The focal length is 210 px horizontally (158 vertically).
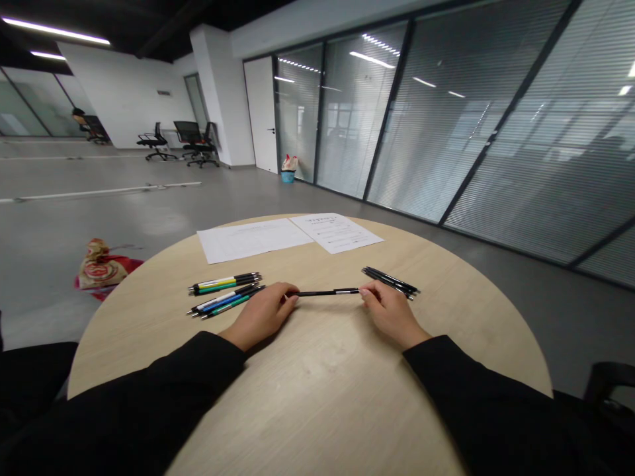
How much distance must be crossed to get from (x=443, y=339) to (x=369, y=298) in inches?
5.15

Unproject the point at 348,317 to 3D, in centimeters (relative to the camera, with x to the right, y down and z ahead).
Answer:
(6.1, 20.6, 40.6)

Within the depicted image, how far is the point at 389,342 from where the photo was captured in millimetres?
361

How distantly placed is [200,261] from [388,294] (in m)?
0.453

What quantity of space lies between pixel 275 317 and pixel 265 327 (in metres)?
0.023

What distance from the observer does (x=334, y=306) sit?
1.409 feet

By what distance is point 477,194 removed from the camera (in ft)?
8.734

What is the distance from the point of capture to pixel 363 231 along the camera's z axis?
0.742 meters

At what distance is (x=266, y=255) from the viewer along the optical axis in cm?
57.6

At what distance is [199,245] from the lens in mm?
592

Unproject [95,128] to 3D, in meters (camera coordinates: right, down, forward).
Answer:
(-6.820, -4.466, 6.698)

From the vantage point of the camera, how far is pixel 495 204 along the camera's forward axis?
2633 millimetres

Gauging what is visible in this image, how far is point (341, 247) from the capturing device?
2.075 ft

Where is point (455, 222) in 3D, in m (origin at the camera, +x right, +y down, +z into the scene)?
(1.668, -0.252, 2.511)

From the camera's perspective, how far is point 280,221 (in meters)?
0.775
